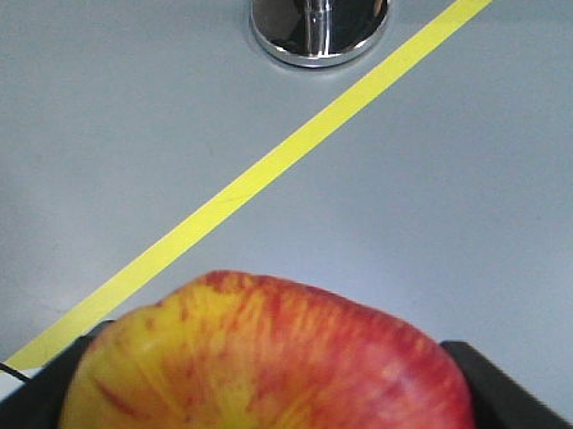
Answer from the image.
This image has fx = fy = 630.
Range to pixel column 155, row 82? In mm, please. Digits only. 1432
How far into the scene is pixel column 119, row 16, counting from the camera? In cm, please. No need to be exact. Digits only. 153
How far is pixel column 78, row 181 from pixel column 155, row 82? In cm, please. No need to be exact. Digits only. 29
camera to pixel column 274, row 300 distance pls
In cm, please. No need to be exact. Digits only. 10
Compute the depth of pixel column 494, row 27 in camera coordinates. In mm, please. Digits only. 1409
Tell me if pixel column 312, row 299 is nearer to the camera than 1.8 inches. no
